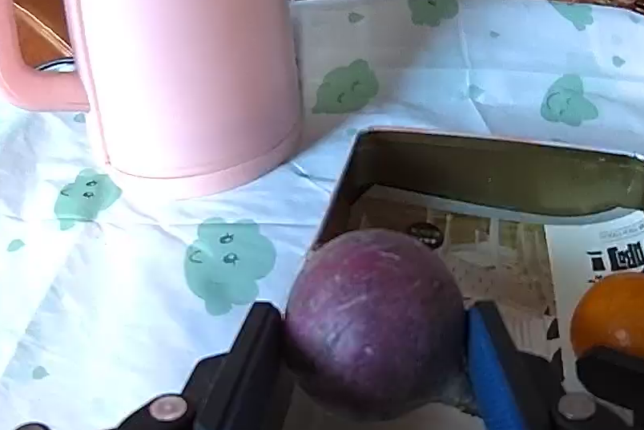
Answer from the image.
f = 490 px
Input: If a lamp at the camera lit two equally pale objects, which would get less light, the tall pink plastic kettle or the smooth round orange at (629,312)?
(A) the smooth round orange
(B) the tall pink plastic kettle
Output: B
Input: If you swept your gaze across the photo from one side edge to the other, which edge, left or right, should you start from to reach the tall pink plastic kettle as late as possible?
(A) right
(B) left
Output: A
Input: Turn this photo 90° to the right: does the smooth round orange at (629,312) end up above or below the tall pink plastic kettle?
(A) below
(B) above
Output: A
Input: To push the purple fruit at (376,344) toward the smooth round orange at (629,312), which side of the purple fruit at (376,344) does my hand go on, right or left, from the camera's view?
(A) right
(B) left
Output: B
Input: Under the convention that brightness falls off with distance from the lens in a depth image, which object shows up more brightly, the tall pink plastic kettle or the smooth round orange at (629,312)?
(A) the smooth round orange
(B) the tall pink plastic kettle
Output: A
